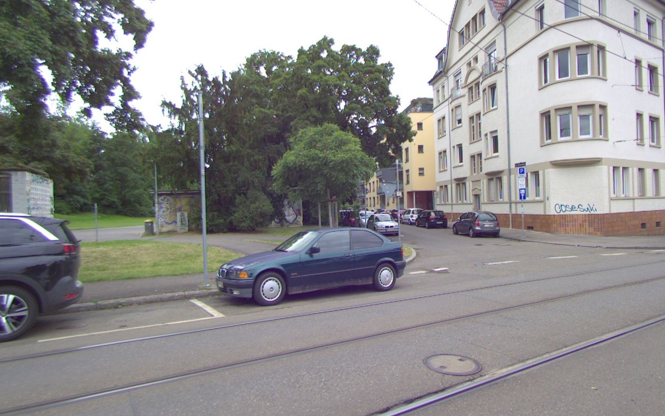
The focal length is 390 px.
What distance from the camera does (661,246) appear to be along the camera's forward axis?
16039 millimetres

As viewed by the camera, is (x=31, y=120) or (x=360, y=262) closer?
(x=360, y=262)

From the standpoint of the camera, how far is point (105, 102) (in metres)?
11.8

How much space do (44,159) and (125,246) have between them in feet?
83.3

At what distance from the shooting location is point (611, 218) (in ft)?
73.9

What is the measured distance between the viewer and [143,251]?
11856 millimetres

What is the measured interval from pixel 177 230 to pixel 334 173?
35.0ft

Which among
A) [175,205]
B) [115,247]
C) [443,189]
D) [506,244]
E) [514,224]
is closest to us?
[115,247]

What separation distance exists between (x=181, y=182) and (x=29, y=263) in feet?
67.3

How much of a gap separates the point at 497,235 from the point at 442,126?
1901cm

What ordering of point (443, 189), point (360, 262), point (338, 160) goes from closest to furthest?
point (360, 262) < point (338, 160) < point (443, 189)

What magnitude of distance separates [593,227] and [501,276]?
16942 millimetres

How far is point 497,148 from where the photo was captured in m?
28.1

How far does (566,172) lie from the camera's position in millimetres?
22511

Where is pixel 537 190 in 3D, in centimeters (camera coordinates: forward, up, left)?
(2386, 106, -1267)

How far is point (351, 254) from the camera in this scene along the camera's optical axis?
26.6 ft

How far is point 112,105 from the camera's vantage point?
1191cm

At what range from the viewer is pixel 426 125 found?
163ft

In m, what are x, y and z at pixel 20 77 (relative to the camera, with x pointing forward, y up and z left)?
(7.19, 2.26, 5.62)

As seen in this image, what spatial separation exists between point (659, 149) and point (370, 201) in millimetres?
51287

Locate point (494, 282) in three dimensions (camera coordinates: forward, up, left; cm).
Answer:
(823, -152, -345)

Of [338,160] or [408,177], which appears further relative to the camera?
[408,177]

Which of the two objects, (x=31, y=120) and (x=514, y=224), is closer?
(x=31, y=120)
